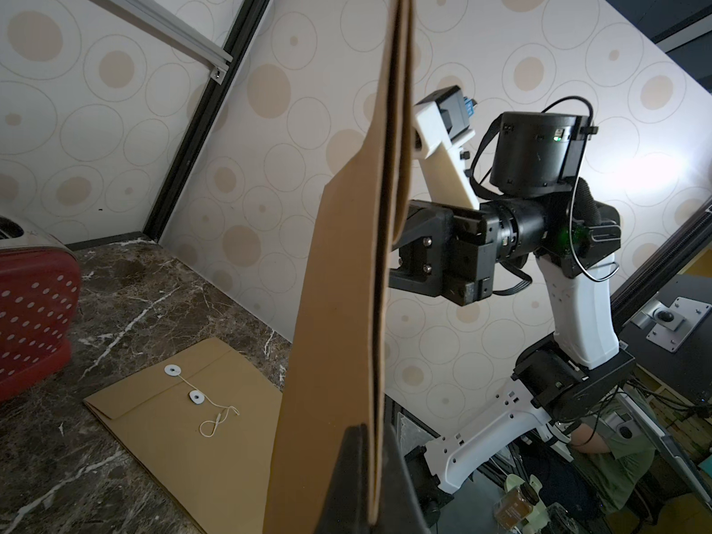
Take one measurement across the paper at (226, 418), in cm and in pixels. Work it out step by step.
Physical size: about 23.1 cm
Edges: (157, 481), (268, 381)
Size in pixels = sqrt((268 - 157)^2 + (481 - 381)^2) = 149 px
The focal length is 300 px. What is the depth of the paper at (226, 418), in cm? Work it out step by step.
Depth = focal length * physical size / size in pixels = 300 * 23.1 / 149 = 46.5 cm
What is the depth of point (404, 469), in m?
0.07
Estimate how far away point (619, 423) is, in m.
0.76
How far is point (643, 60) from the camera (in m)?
0.59
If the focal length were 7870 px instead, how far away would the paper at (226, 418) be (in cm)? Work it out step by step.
Depth = focal length * physical size / size in pixels = 7870 * 23.1 / 149 = 1220.1 cm
